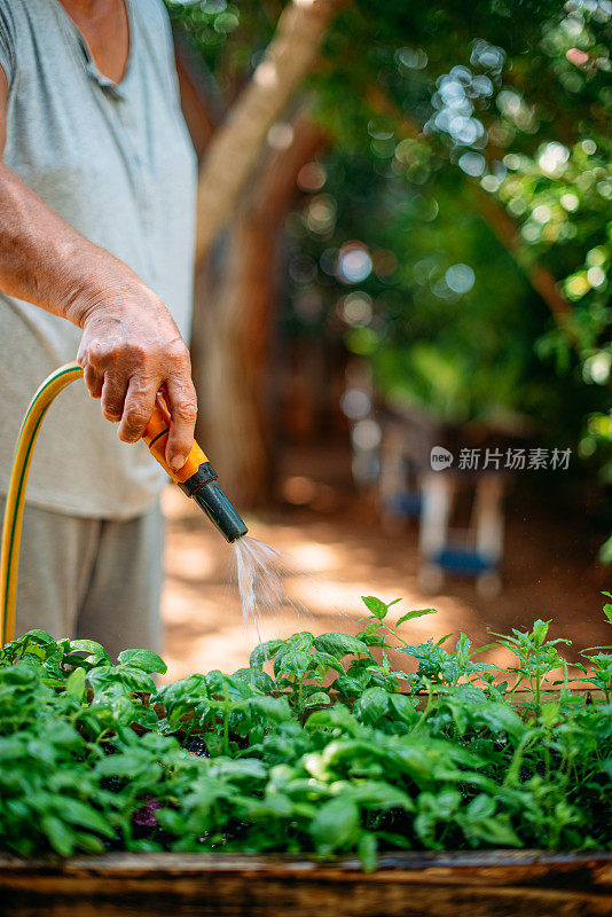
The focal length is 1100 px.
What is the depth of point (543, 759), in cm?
51.5
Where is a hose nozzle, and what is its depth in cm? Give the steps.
Location: (194, 477)
Endpoints: (151, 416), (240, 537)
Span in the image = sqrt((240 - 151)^2 + (537 - 416)^2) = 150 px
Actual span: about 7.0 cm
Distance = focal length * actual span / span in the image = 1100 * 7.0 / 150 = 51.3 cm
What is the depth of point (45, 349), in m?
0.655
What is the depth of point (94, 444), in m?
0.685
